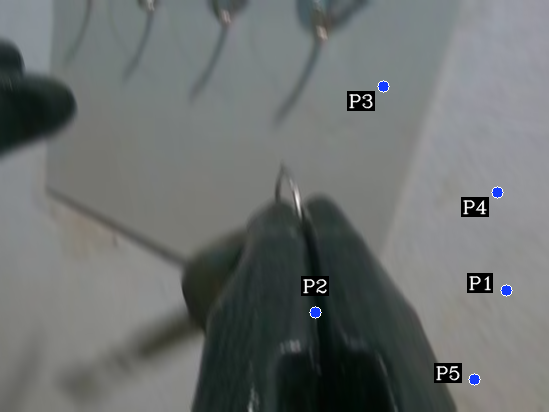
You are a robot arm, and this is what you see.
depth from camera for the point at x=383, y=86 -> 207 millimeters.
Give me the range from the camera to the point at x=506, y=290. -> 203 millimeters.
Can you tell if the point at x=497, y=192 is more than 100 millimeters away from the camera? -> Yes.
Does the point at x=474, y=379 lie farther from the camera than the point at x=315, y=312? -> Yes.
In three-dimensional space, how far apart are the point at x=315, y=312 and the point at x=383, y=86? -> 171 millimeters.
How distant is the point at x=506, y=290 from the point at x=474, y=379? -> 53 millimeters.
